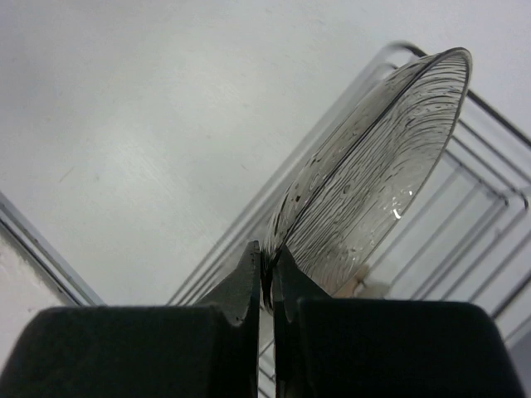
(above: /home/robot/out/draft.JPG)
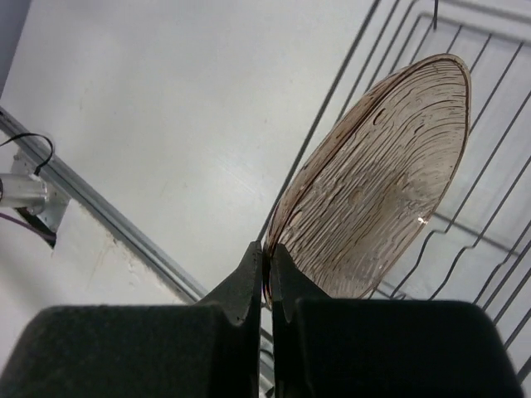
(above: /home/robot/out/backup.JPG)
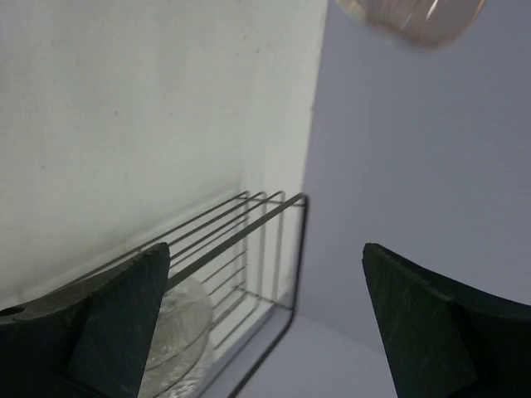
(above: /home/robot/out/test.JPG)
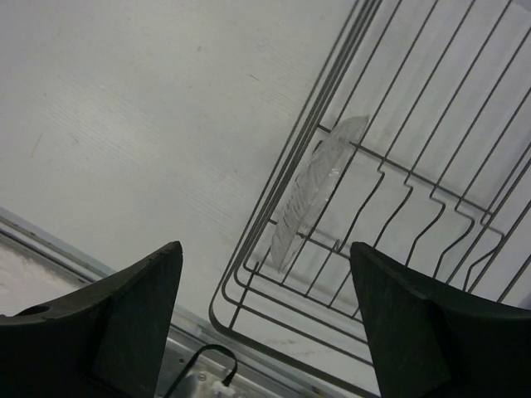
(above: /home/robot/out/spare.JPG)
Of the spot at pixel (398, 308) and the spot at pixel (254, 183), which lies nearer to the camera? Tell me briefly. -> The spot at pixel (398, 308) is the nearer one.
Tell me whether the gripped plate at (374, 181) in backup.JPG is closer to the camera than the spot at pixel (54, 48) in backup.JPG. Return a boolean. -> True
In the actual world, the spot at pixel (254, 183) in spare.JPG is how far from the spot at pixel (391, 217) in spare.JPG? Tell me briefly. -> They're about 15.3 centimeters apart.
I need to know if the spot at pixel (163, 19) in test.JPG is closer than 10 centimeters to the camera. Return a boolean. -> False
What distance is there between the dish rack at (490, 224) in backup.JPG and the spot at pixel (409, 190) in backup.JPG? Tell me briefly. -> The distance is about 20.3 centimeters.
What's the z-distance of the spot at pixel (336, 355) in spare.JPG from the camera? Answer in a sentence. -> The camera is 39.6 centimeters from the spot at pixel (336, 355) in spare.JPG.
